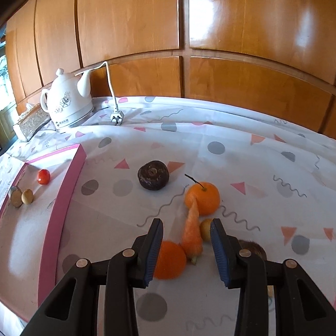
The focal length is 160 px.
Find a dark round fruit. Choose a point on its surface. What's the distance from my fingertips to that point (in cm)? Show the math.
Where the fingertips would meet: at (187, 224), depth: about 12.9 cm
Dark round fruit: at (153, 175), depth: about 20.0 cm
Forward = object depth - fingertip depth = 20.0 - 12.9 = 7.1 cm
Right of the fingertips: about -4.2 cm
Down from the fingertips: about -4.3 cm
Total distance = sqrt(forward^2 + right^2 + down^2) = sqrt(7.1^2 + (-4.2)^2 + (-4.3)^2) = 9.3 cm
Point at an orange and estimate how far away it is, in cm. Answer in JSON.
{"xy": [171, 260], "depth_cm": 12.3}
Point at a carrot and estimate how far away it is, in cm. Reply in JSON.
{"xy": [193, 233], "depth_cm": 14.7}
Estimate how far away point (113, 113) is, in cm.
32.4
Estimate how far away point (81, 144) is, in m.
0.278
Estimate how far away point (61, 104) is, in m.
0.298
